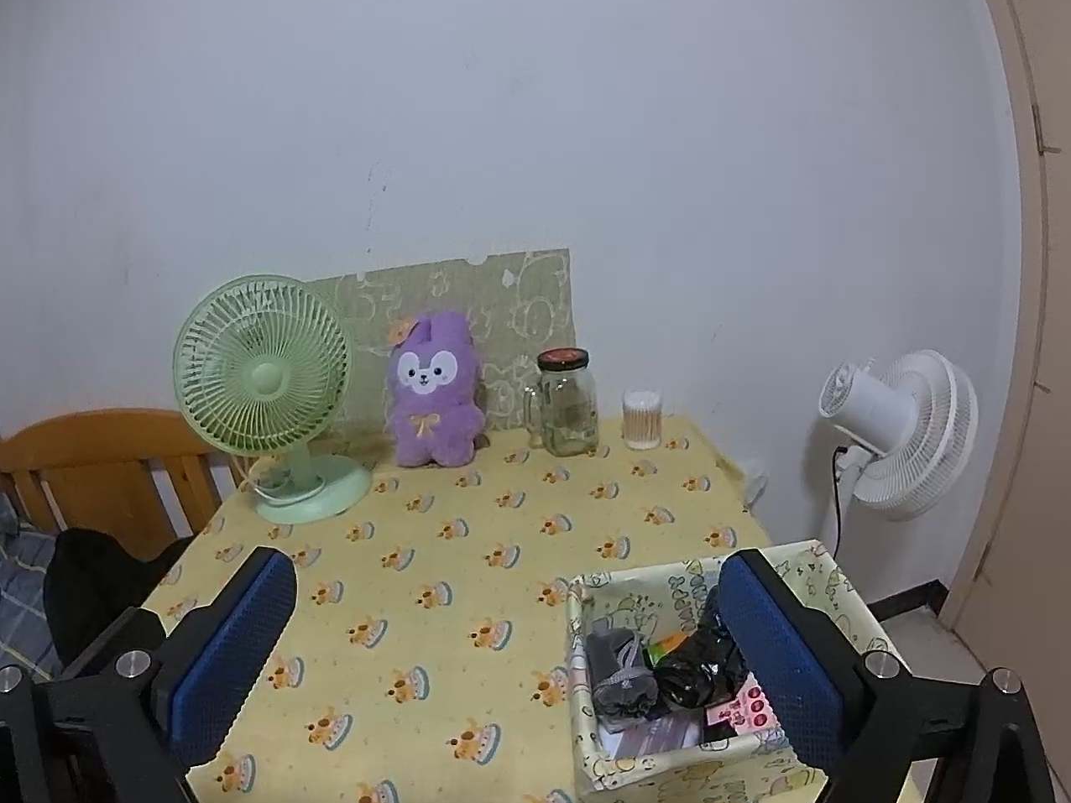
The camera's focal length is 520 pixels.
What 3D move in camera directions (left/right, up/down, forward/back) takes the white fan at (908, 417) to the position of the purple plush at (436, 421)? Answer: left: 72.4 centimetres, down: 0.4 centimetres, forward: 9.5 centimetres
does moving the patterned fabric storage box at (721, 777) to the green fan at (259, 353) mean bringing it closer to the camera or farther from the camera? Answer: farther
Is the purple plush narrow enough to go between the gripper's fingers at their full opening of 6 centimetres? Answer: nope
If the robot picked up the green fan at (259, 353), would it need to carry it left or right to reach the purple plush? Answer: right
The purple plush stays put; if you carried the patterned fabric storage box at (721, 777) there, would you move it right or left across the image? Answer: left
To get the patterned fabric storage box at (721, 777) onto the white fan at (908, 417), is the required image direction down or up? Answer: up
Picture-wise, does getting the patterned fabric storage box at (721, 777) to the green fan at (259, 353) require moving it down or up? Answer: up
